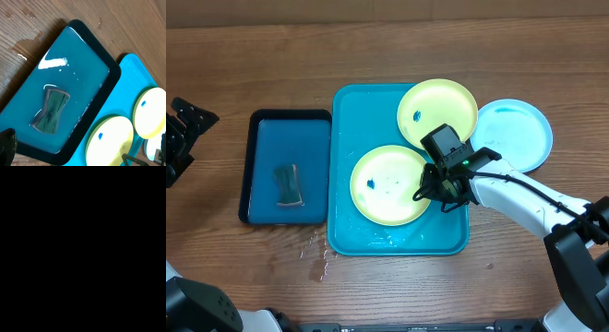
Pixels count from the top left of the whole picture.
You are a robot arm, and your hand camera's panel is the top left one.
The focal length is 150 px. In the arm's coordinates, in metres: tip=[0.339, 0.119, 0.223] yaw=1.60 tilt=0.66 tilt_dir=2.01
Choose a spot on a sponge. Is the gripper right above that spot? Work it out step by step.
Sponge: at (50, 110)
Where the gripper would land: (17, 79)
Error right in the image ≈ 0.053 m
Error up in the image ≈ -0.067 m
Image right, in the arm's axes = (cos(yaw), sin(yaw)) = (cos(1.60), sin(1.60)) = (-0.029, 1.000)
Image up, in the arm's axes = (-sin(yaw), cos(yaw)) = (-1.000, -0.029)
Move = error right × image right + error up × image up = 0.053 × (-0.029, 1.000) + (-0.067) × (-1.000, -0.029) = (0.065, 0.055) m
Goal = tip + move = (0.339, 0.119) + (0.065, 0.055) = (0.404, 0.174) m
Distance to move = √(0.065² + 0.055²) = 0.085 m
Lined up (within 0.02 m)? 0.085 ≥ 0.02, so no
